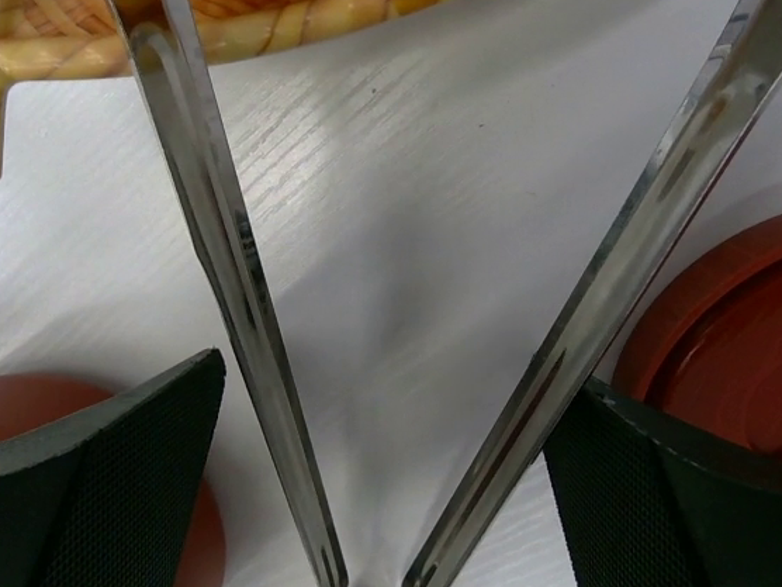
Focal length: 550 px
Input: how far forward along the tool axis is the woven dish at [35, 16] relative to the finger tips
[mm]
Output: 17
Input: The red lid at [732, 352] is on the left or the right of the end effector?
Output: right
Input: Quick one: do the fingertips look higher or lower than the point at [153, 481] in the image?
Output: higher
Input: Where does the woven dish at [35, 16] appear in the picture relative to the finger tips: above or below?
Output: above
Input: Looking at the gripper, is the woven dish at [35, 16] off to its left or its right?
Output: left
